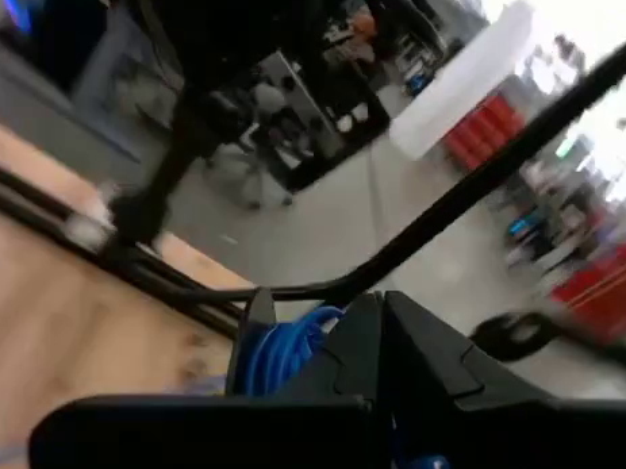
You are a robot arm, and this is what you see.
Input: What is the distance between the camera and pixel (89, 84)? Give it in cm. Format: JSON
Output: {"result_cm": 221.4}
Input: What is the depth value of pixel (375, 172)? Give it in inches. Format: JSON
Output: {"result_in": 185.8}
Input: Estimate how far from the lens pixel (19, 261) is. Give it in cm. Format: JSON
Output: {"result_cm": 68.7}
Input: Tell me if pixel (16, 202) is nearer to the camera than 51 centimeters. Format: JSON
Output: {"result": false}
